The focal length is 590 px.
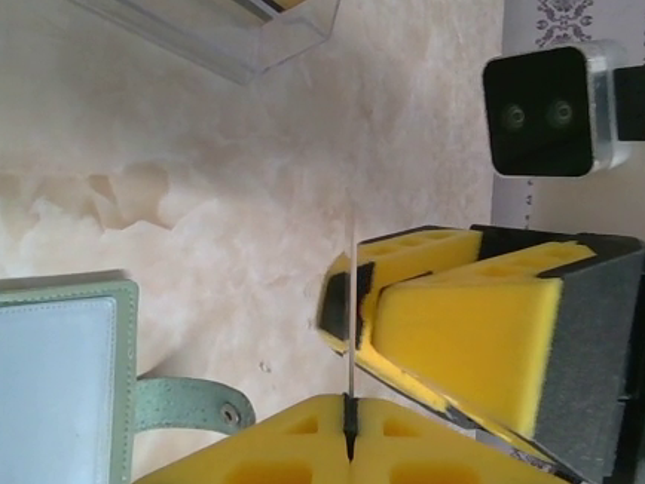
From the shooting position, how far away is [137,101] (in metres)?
0.229

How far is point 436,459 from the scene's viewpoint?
71 millimetres

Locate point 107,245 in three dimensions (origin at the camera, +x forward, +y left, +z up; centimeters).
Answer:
(22.2, 8.0, -0.1)

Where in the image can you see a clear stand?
(238, 40)

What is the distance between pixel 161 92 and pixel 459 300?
0.164m

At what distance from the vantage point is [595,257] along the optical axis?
0.141 m

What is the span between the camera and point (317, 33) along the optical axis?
1.111ft

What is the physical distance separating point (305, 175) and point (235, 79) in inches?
3.16

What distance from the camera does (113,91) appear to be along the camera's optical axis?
21.8cm

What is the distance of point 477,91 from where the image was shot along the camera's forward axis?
652mm

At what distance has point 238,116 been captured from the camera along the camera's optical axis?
0.931 feet

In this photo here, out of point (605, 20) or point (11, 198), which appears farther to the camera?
point (605, 20)

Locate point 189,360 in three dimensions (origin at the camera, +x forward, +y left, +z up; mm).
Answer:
(266, 59, -53)

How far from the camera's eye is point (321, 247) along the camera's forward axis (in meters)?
0.363

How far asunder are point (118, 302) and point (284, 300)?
12.2 centimetres

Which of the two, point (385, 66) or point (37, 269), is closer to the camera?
point (37, 269)

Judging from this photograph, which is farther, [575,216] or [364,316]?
[575,216]
